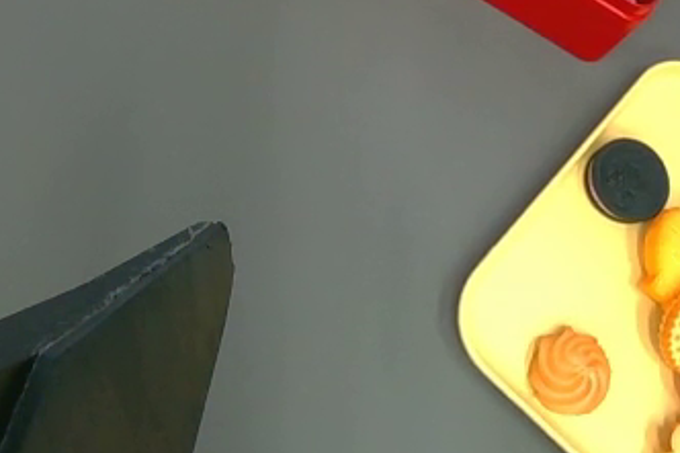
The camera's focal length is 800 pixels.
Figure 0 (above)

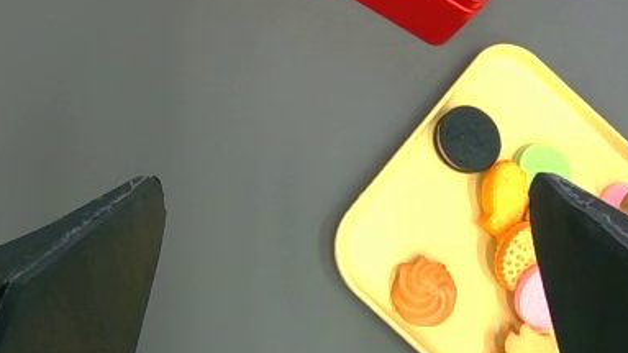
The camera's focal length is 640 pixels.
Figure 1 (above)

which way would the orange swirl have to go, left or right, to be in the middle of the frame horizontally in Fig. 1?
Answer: left
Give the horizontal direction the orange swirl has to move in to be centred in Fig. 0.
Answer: left
